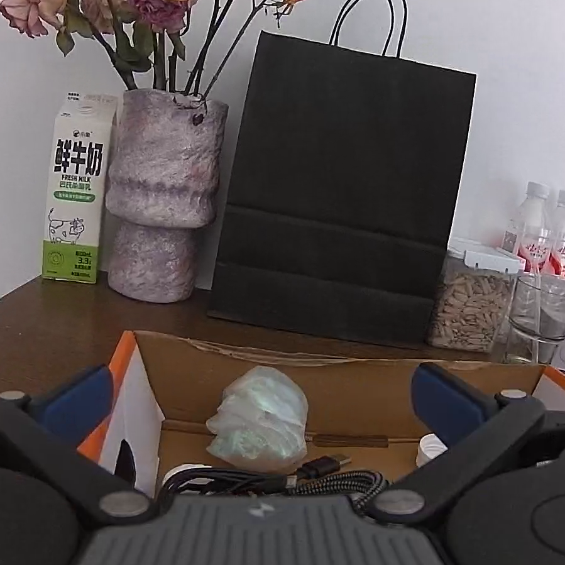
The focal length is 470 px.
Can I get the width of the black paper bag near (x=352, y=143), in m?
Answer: Around 0.25 meters.
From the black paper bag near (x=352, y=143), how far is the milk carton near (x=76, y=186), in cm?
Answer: Around 32 centimeters.
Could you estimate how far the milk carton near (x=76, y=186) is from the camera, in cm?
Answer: Around 53 centimeters.
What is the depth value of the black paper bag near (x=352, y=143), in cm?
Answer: Around 50 centimeters.
